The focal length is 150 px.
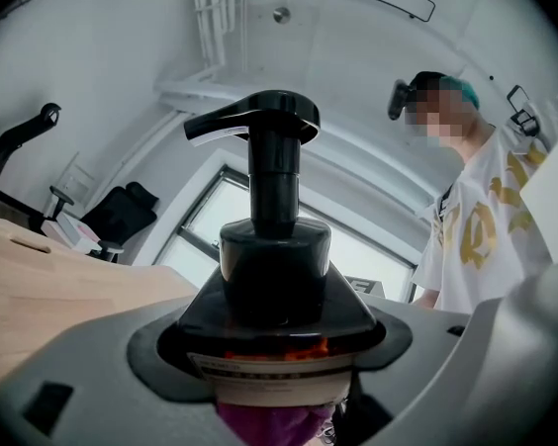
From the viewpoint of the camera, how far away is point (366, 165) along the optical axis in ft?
3.403

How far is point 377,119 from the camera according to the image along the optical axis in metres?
1.059

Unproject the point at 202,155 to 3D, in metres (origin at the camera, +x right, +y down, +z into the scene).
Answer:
(-0.770, -0.681, 1.320)

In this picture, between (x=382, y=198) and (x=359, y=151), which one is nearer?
(x=359, y=151)

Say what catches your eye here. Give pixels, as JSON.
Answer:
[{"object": "black pump soap dispenser", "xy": [273, 261]}]

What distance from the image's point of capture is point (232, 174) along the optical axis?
1.598 m

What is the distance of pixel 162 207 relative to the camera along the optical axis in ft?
3.712

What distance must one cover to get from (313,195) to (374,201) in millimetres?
578

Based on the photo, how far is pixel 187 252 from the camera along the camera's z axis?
133.3cm

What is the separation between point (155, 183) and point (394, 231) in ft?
7.628

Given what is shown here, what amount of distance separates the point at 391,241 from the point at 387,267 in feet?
1.118

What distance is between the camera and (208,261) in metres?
1.331

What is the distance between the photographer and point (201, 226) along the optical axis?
1.451 m

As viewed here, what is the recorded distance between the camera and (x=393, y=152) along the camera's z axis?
3.172 feet

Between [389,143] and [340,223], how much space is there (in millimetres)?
876

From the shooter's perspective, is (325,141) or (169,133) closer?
(325,141)

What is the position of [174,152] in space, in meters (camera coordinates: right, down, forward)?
(-1.122, -0.758, 1.310)

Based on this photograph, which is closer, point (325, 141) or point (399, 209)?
point (325, 141)
